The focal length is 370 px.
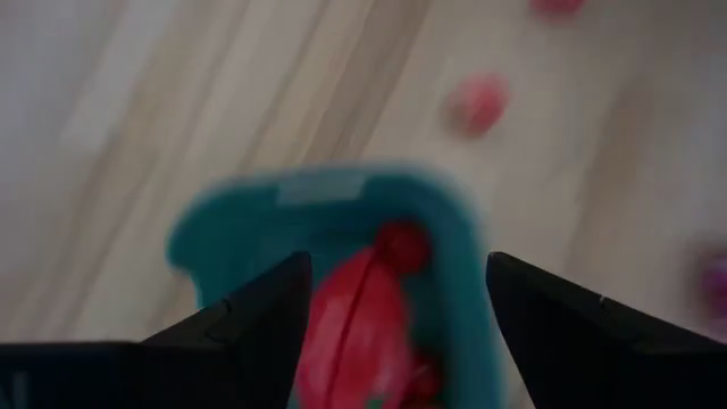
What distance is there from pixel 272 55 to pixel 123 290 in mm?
133

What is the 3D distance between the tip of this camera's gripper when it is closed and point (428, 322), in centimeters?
6.8

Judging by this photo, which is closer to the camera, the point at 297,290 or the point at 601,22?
the point at 297,290

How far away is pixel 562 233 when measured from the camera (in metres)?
0.183

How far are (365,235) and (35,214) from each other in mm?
155

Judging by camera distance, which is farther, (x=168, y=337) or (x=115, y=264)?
(x=115, y=264)

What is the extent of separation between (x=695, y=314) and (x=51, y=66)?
34.3 cm

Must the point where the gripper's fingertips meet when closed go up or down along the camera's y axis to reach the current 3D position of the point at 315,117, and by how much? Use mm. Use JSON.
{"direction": "up", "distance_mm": 64}

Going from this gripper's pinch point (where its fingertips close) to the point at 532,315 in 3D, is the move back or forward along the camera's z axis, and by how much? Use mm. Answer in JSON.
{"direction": "back", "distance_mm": 27}

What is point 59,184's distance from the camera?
0.567 ft

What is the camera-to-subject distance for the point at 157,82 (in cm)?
18.0

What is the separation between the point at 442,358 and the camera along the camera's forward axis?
0.541ft

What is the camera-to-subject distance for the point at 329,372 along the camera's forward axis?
0.126 m

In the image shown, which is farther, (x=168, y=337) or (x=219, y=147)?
(x=219, y=147)

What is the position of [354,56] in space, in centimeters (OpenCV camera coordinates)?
(-0.6, -7.7, 18.6)

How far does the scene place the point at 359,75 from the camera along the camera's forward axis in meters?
0.185

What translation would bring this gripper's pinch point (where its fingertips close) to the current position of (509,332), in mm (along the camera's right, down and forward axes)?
(26, 13, -16)

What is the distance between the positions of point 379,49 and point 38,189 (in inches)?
7.02

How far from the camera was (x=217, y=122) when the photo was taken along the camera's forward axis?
17.9 centimetres

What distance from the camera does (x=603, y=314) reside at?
0.067 meters

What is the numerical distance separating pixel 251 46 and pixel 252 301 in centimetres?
15.3

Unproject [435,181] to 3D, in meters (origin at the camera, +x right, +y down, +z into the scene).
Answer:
(0.034, -0.013, 0.182)

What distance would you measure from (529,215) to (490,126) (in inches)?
1.92

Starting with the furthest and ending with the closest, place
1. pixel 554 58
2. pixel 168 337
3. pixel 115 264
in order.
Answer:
pixel 554 58, pixel 115 264, pixel 168 337

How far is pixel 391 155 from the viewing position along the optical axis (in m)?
0.182

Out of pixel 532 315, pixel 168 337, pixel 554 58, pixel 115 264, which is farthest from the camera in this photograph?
pixel 554 58

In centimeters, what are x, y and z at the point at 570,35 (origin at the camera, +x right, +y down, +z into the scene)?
(10.9, -9.1, 19.3)
